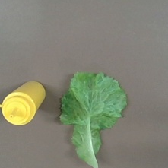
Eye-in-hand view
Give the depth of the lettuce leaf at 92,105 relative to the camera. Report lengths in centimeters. 52.9cm.
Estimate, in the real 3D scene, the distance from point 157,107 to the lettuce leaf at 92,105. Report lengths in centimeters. 12.3cm.
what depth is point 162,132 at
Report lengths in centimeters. 55.7cm.
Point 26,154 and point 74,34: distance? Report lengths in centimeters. 24.4cm.
